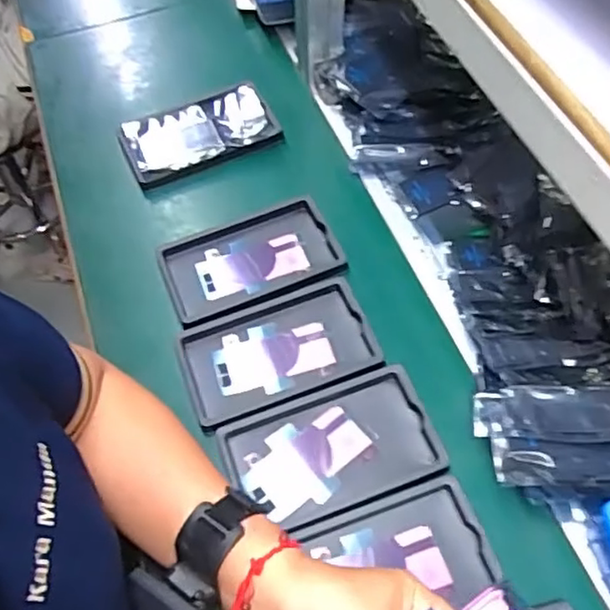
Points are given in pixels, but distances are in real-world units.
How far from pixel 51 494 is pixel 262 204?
1.289 feet

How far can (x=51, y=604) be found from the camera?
0.279m

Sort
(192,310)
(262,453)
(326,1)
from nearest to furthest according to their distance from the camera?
(262,453), (192,310), (326,1)

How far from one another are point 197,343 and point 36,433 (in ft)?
0.785

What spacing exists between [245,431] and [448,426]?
0.533 ft

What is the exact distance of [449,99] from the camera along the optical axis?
0.656 meters

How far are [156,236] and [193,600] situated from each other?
0.345 meters

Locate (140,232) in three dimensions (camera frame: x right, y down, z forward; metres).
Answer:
(-0.160, -0.070, 0.608)

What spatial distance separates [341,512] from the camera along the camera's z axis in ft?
1.508

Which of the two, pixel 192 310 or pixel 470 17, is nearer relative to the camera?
pixel 470 17

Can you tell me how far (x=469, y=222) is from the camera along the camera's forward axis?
61.2cm

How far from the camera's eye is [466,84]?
65.4 cm

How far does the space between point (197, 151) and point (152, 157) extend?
1.96 inches

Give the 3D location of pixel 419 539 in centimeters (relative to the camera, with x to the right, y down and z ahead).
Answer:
(8.3, 17.0, 45.9)

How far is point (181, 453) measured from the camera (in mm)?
415

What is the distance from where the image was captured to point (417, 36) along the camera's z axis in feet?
2.258

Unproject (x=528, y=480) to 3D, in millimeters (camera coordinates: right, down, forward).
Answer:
(152, 120, 434)

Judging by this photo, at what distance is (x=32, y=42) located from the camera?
74.4 cm

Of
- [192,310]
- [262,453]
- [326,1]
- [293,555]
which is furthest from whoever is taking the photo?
[326,1]

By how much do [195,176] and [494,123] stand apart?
0.303m

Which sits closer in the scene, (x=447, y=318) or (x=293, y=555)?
(x=293, y=555)

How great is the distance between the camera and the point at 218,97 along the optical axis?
0.684 meters

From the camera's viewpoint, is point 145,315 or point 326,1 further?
point 326,1
